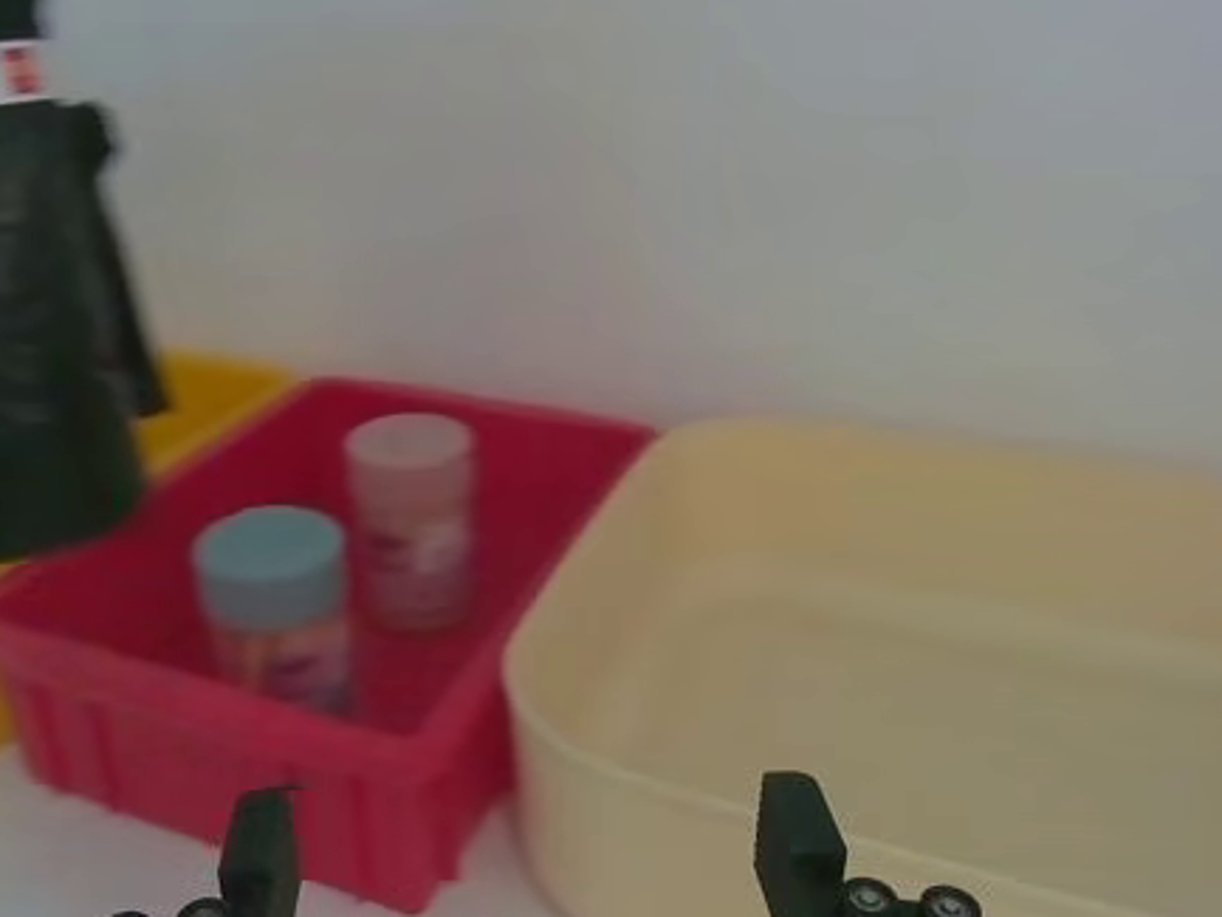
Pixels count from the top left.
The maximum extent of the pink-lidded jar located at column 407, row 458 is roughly 9.1 centimeters.
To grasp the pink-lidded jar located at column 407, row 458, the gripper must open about 4.7 centimeters.
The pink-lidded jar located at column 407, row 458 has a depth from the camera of 44.1 centimeters.
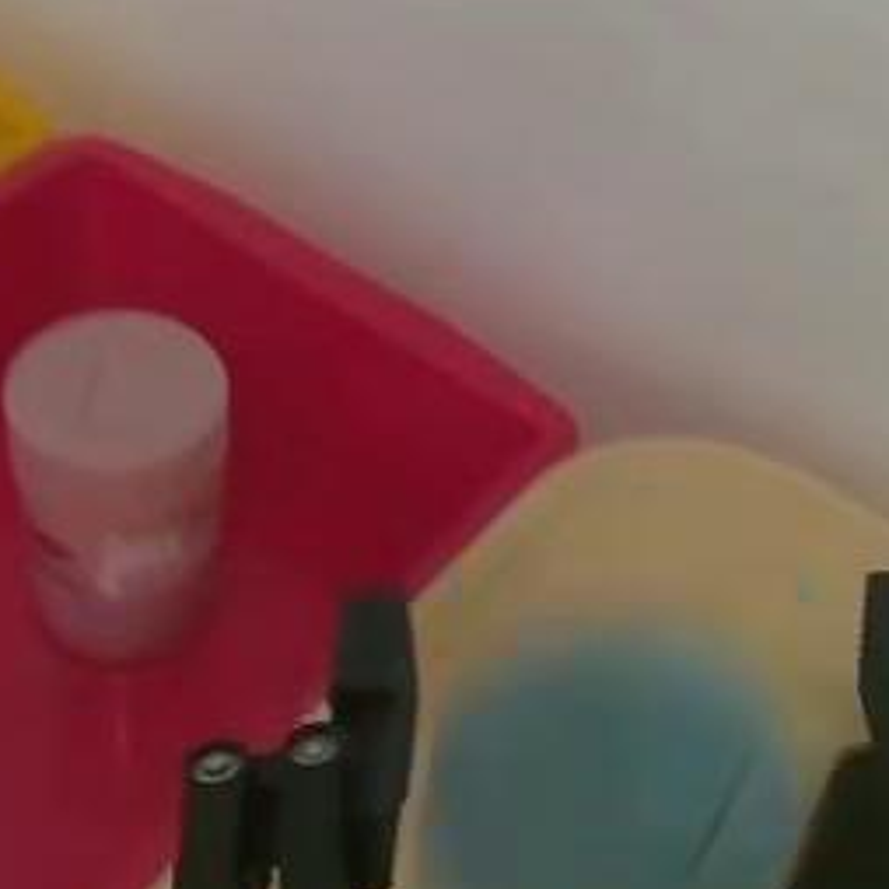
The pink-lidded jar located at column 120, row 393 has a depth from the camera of 32.5 centimeters.
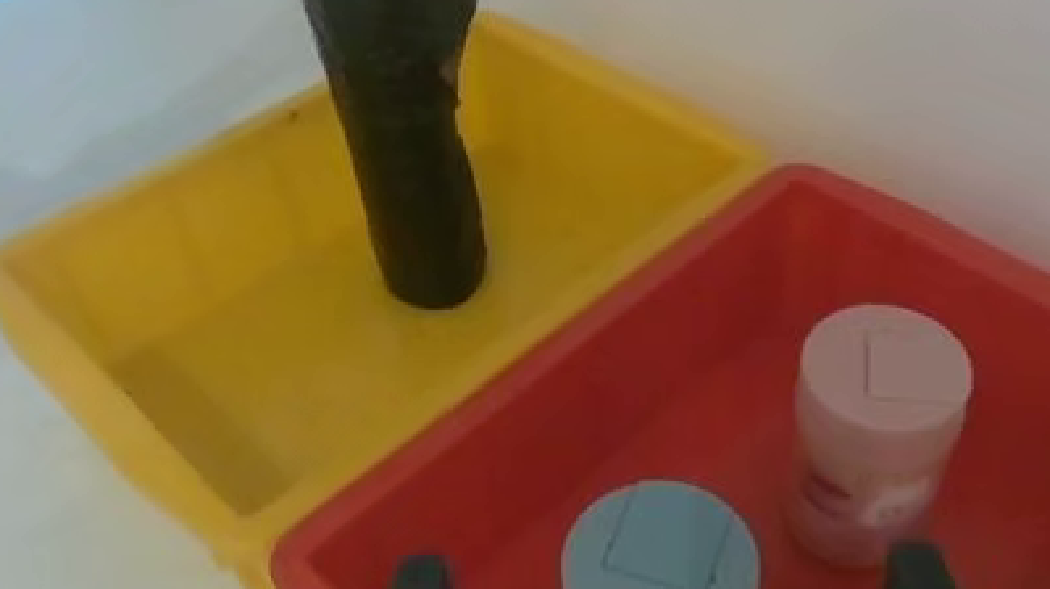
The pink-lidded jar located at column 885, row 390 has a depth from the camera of 30.4 centimeters.
